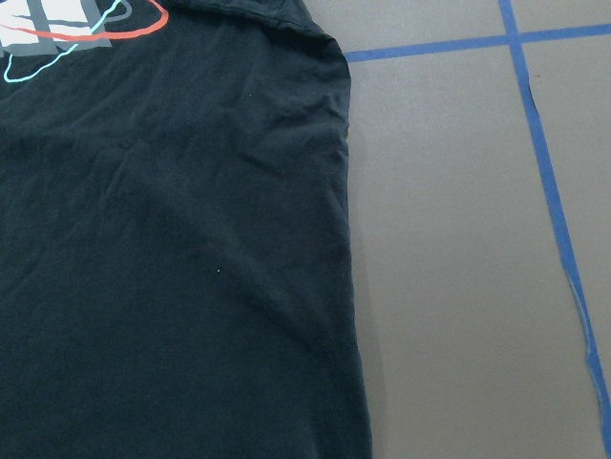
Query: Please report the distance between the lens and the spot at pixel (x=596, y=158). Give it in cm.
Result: 33 centimeters
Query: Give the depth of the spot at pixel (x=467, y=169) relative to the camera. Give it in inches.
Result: 13 inches
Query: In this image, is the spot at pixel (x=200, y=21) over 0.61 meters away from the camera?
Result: No
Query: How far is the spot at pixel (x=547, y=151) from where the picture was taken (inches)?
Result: 13 inches
